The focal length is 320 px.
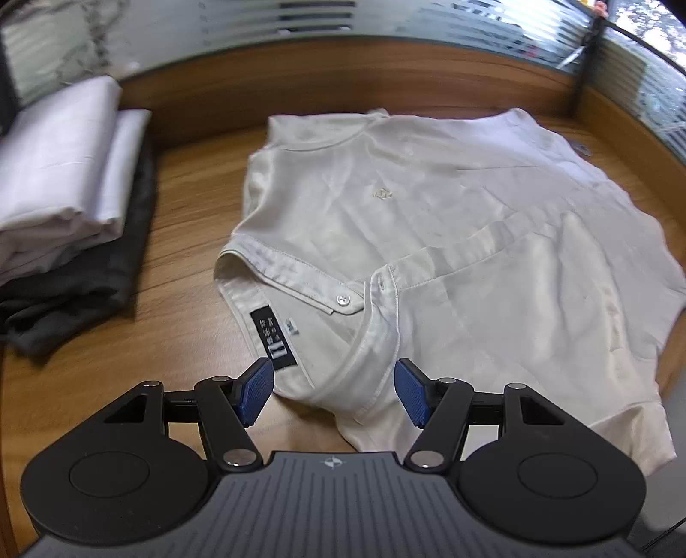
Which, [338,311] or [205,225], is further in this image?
[205,225]

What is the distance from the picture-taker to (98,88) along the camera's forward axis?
0.844 ft

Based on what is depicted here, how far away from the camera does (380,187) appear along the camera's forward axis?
1.186ft

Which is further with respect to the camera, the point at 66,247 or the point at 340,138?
the point at 340,138

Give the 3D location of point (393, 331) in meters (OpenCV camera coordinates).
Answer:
(0.042, 0.031, 0.234)

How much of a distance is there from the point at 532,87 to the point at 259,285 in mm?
746

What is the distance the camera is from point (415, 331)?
255 mm

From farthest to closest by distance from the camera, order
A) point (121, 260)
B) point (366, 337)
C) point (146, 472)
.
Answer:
point (121, 260)
point (366, 337)
point (146, 472)

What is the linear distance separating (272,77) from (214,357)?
40.0 centimetres

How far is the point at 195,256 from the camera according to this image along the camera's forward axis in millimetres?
299

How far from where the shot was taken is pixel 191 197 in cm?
35.1

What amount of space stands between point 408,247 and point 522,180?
253 mm

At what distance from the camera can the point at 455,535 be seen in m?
0.040

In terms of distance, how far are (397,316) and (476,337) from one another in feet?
0.237

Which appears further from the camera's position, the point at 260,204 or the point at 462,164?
the point at 462,164

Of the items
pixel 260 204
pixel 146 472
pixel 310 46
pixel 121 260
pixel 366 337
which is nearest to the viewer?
pixel 146 472

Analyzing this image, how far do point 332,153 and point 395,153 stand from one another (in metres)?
0.082

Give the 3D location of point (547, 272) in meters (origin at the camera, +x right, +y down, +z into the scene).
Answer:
(0.232, -0.018, 0.298)

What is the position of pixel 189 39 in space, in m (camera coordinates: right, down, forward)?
(-0.207, -0.350, 0.312)

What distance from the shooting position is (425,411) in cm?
10.4

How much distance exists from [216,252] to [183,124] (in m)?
0.256

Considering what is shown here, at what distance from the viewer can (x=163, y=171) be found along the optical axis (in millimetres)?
382

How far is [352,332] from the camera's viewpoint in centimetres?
25.5
